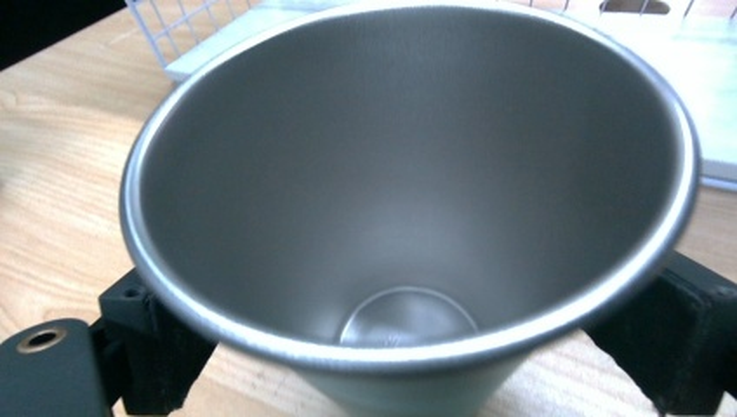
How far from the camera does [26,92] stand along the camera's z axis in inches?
13.76

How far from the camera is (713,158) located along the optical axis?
0.17m

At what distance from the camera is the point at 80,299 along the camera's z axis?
0.18 m

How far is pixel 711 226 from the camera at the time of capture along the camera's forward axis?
0.17 metres

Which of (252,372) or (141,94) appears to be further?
(141,94)

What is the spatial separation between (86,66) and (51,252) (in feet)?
0.83

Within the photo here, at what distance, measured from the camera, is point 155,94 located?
1.031ft

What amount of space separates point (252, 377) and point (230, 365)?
0.01 meters

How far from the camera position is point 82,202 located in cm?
23.4

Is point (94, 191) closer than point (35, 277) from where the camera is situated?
No

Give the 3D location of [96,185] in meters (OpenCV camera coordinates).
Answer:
(-0.176, -0.015, 0.244)

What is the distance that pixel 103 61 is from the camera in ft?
1.22

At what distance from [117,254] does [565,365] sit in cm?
21.8

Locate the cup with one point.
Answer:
[409, 216]

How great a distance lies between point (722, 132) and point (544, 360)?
0.15m

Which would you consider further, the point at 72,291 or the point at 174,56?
the point at 174,56

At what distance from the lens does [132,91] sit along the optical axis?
1.064 feet

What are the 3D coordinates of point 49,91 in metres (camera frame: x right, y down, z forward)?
(-0.294, -0.108, 0.346)
